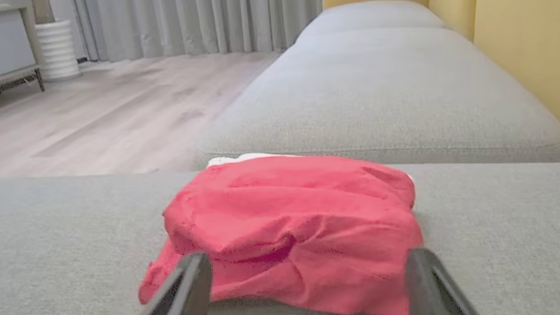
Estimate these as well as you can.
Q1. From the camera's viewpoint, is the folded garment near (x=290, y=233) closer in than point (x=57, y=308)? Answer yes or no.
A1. Yes

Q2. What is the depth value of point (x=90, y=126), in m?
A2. About 2.190 m

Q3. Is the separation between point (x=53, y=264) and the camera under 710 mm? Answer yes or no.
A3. Yes

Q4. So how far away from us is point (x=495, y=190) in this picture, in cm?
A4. About 38.8 cm

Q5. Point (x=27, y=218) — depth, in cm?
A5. About 41.1 cm

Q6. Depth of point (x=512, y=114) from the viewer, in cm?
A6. About 66.6 cm

